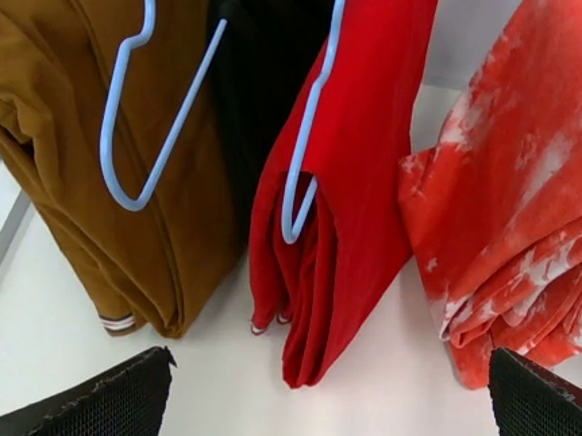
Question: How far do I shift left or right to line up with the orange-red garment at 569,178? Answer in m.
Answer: I'd say 0.126 m right.

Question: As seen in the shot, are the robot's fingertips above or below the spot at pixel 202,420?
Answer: The robot's fingertips appear above the spot at pixel 202,420 in the shot.

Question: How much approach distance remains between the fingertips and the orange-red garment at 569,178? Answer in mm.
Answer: That'd be 141 mm.

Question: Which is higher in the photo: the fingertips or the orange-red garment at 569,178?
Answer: In the photo, the orange-red garment at 569,178 appears higher than the fingertips.

